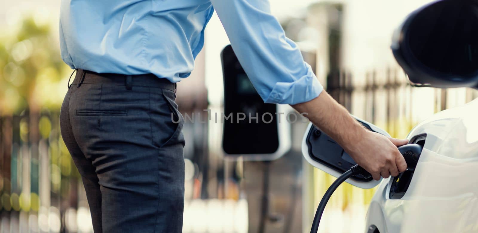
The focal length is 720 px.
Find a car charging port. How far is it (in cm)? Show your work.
Pixel: (411, 163)
Opposite edges: (394, 199), (419, 135)
Apparent size = sqrt((419 - 394)^2 + (199 - 135)^2) = 69 px
Real size ≈ 18.0 cm
Depth = focal length * real size / apparent size = 720 * 18.0 / 69 = 187.8 cm
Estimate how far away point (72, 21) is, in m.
1.912
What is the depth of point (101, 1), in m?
1.896
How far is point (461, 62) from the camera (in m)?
1.947
